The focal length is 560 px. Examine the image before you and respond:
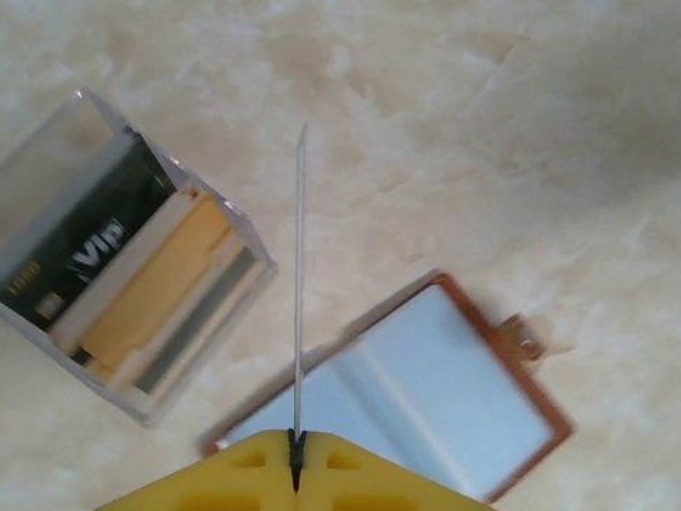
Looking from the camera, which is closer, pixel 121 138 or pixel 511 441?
pixel 121 138

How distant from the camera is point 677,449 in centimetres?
29.7

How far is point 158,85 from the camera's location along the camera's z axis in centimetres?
32.8

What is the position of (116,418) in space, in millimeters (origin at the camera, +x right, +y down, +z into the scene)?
(-110, 80, 263)

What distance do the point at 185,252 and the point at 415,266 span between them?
5.09 inches

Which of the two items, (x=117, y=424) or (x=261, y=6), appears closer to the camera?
(x=117, y=424)

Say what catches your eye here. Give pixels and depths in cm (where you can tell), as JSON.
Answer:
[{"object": "clear box", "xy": [99, 258]}, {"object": "thin card", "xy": [300, 272], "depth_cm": 29.9}]

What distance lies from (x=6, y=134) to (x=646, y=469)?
39.2 cm

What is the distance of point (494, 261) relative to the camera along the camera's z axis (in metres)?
0.319

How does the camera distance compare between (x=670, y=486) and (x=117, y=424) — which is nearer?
(x=117, y=424)

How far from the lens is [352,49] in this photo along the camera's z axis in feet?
1.165

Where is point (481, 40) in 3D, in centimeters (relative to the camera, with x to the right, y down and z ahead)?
(9.2, -14.1, 37.1)

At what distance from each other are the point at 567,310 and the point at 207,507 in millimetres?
283

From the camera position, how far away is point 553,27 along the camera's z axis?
0.383m

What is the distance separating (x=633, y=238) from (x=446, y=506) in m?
0.313

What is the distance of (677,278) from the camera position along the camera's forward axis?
331mm

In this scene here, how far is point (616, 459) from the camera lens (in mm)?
291

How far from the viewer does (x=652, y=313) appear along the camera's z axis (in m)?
0.322
